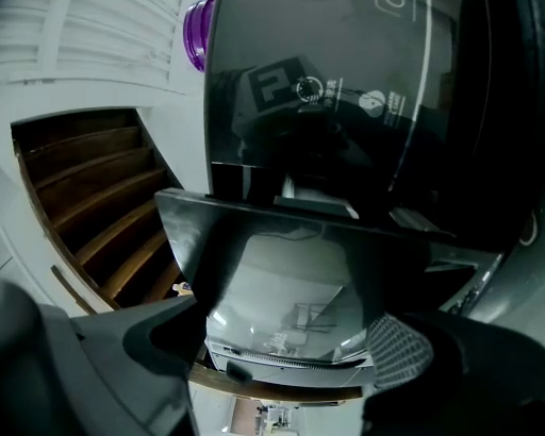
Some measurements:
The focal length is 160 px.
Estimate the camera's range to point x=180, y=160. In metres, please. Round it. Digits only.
1.5
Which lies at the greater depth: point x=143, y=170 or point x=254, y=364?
point x=143, y=170
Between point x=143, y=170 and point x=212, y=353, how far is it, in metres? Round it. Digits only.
1.7
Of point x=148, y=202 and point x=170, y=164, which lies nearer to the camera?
point x=148, y=202
